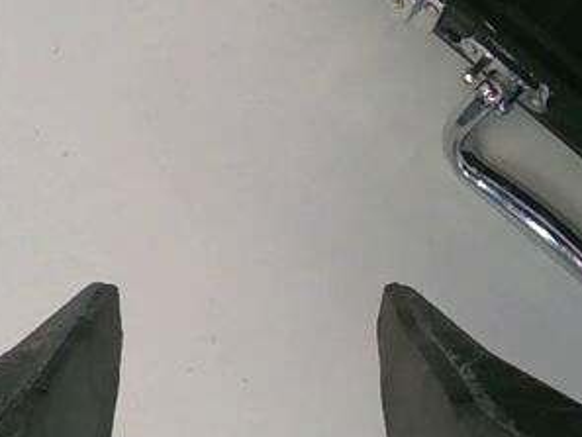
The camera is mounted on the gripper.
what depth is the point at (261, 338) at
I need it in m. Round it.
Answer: approximately 0.30 metres
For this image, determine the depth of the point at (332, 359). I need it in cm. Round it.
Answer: approximately 30 centimetres
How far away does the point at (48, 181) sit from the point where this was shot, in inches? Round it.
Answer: approximately 12 inches
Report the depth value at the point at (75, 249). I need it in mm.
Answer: approximately 301 millimetres
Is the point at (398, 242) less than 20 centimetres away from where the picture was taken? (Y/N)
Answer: N
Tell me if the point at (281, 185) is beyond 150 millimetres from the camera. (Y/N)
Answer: Y
